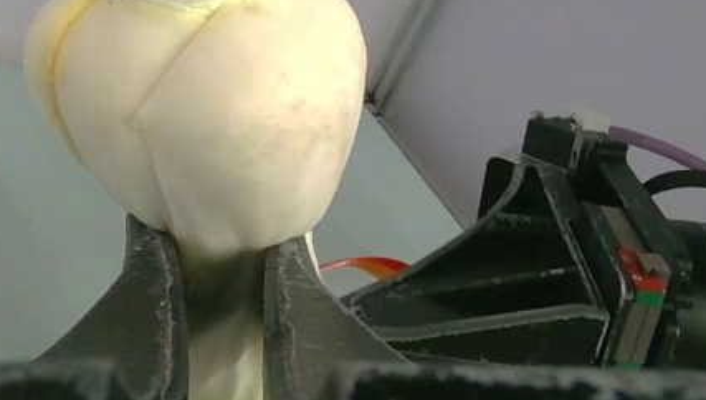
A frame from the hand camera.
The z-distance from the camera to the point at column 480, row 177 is 91.1 cm.
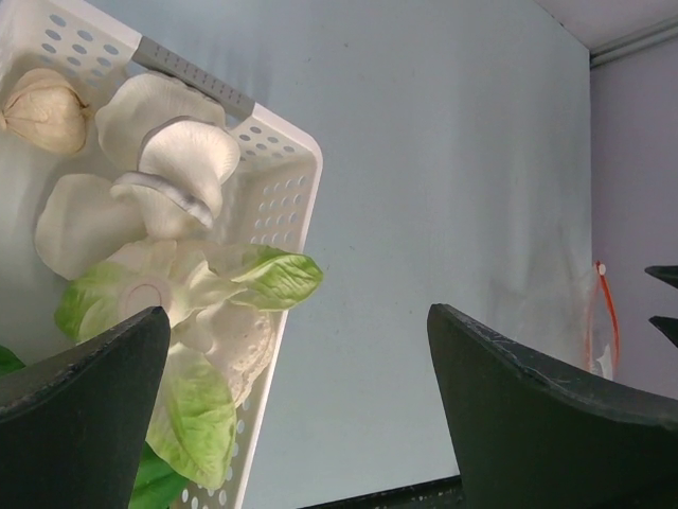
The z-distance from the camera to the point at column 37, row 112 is 25.3 cm.
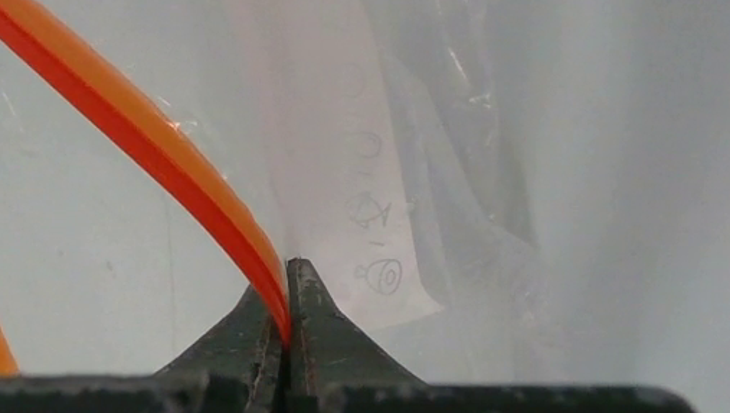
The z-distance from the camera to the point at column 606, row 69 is 36.0 cm.
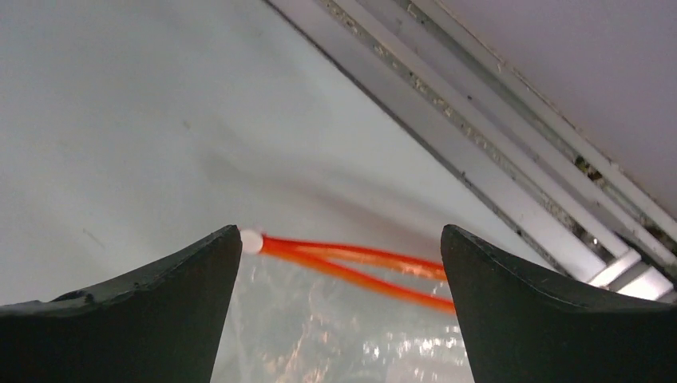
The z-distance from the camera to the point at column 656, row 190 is 22.8 cm.
